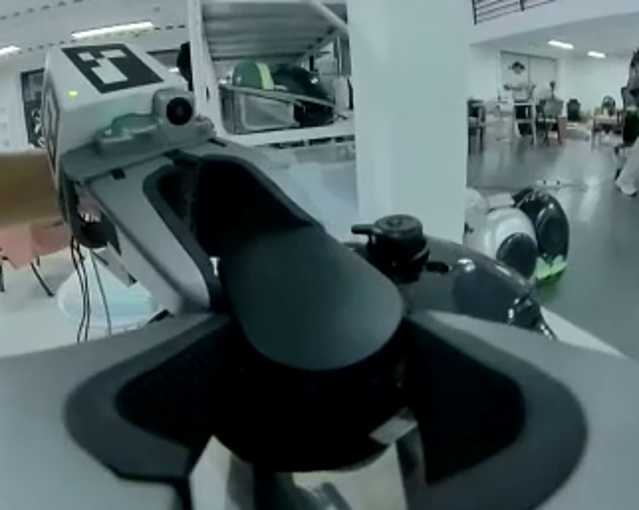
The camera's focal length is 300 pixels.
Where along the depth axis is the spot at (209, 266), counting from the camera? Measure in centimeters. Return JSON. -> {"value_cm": 12.1}
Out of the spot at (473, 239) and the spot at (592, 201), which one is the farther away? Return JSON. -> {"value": "spot at (592, 201)"}
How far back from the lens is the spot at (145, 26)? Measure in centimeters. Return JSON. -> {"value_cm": 320.4}
